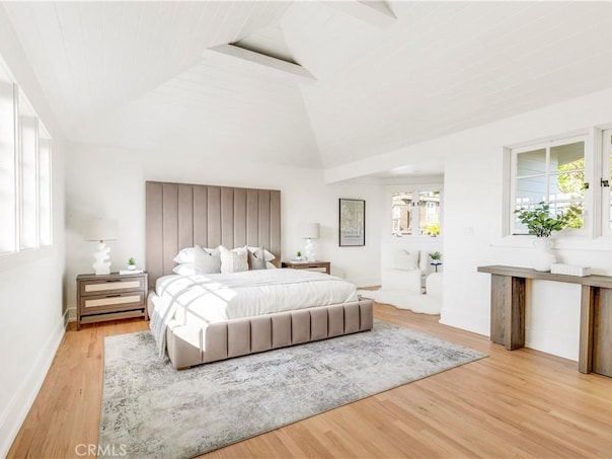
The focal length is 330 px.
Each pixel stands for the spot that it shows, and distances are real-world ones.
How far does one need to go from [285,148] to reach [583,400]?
4.66 metres

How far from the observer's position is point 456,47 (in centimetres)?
294

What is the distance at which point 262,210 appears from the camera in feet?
18.4

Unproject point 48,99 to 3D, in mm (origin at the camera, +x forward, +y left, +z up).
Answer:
(3135, 2458, 1235)

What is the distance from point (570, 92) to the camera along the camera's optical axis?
3.03 m

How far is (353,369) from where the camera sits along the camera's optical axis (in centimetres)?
282

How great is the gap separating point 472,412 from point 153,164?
4.82 metres

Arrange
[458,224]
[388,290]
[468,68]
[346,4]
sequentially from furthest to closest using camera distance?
[388,290] > [458,224] > [468,68] > [346,4]

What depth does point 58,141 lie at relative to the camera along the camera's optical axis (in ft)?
12.4

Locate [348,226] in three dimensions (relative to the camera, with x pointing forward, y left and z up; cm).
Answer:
(682, -85, 6)

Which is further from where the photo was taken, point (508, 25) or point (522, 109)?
point (522, 109)

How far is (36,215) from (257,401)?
93.5 inches

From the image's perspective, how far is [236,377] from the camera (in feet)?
8.74

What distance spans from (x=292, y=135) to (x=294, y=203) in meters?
1.35

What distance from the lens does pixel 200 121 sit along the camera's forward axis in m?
4.49

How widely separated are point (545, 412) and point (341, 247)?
4720 mm

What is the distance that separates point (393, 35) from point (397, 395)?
9.95 ft

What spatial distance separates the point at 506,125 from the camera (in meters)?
3.59

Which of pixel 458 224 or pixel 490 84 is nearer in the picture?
pixel 490 84

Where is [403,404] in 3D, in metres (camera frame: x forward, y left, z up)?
(2.27, -0.66, -1.19)

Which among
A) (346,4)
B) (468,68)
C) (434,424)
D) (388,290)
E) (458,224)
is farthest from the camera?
(388,290)

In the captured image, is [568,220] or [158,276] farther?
[158,276]

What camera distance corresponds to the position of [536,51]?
2763 mm
